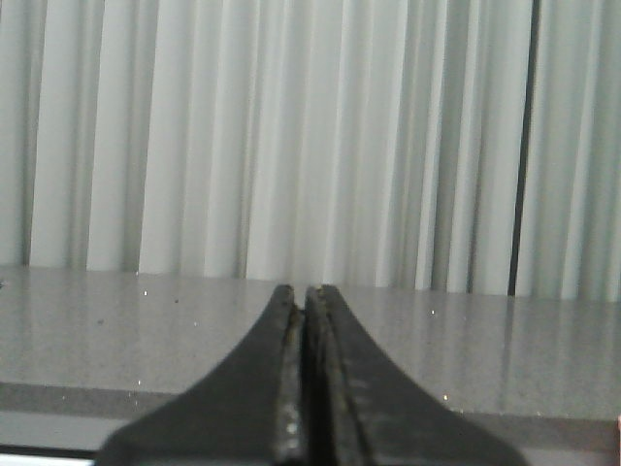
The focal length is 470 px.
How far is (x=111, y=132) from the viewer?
3.917ft

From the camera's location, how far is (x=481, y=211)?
1.225 meters

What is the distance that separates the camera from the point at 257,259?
3.956ft

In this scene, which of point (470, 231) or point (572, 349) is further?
point (470, 231)

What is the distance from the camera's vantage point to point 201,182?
120.8 cm

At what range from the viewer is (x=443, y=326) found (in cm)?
90.6

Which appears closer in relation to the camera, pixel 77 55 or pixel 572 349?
pixel 572 349

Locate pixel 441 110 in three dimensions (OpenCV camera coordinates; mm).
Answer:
(328, -254, 1197)

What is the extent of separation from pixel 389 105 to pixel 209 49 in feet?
1.536

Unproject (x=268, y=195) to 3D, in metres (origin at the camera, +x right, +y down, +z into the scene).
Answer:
(-0.108, -0.039, 1.189)

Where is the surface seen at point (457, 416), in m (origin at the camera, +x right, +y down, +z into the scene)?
(0.020, 0.028, 0.066)

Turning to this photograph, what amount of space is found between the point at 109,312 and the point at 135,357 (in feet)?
0.775

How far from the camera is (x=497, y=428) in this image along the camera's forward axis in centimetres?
57.9

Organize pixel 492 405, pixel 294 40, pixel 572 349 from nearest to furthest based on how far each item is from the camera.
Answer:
pixel 492 405 < pixel 572 349 < pixel 294 40

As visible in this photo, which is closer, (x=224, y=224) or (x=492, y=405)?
(x=492, y=405)

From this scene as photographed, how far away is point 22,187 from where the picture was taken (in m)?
1.217

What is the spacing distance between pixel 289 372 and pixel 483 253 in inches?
48.36

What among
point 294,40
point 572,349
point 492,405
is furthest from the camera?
point 294,40

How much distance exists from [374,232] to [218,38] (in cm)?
62.0

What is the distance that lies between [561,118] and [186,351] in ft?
3.413

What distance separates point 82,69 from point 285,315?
129.8 centimetres

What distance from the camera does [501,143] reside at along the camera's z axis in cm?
120.1

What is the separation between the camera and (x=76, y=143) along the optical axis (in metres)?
1.216
